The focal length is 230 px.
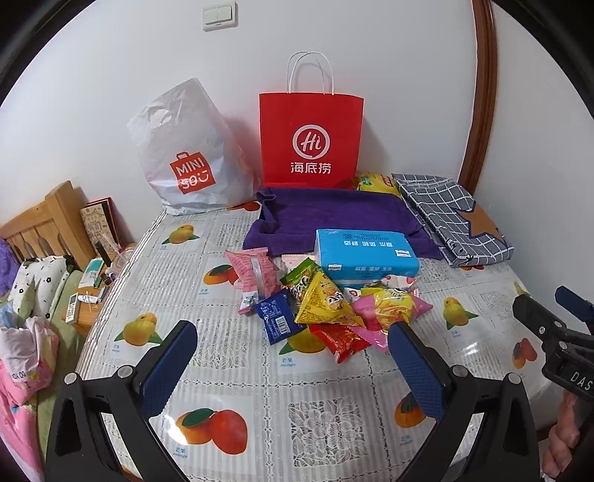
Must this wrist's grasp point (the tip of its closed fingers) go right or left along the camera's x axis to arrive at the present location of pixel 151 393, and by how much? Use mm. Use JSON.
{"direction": "left", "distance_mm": 50}

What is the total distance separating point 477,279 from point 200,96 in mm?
672

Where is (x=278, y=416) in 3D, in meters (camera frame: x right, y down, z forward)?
(-0.016, 0.170, 0.202)

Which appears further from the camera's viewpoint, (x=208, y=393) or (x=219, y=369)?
(x=219, y=369)

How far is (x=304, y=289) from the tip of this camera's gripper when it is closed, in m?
0.167

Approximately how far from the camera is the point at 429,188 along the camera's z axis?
554 millimetres

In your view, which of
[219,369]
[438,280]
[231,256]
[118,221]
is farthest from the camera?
[118,221]

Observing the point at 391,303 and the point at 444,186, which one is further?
the point at 444,186

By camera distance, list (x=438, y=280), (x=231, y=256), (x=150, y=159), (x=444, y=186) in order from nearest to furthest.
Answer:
(x=231, y=256) → (x=438, y=280) → (x=150, y=159) → (x=444, y=186)

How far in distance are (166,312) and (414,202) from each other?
1.815ft

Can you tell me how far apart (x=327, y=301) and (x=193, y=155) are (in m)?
0.407

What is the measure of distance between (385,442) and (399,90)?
0.760 m

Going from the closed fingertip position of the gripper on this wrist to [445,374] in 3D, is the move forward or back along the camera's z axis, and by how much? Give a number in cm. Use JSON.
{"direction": "back", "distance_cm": 7.0}

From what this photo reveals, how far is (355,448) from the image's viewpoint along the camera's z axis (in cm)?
17.0

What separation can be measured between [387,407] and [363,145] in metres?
0.630

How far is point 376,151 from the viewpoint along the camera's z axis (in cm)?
59.3

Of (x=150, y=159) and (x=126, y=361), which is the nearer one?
(x=126, y=361)

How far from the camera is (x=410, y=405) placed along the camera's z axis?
20.1 cm

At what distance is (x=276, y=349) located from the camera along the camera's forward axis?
10.45 inches

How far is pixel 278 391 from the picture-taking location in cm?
22.5

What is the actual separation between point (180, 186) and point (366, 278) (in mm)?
439

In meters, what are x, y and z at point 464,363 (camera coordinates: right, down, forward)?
(0.241, 0.149, 0.230)

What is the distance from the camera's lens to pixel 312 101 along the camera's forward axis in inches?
15.93

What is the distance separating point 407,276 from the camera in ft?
1.050

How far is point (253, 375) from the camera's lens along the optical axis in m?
0.239

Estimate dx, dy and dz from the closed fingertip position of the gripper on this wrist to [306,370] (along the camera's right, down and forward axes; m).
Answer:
(0.015, 0.097, 0.113)

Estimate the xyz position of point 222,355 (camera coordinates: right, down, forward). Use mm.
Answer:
(-88, 120, 255)
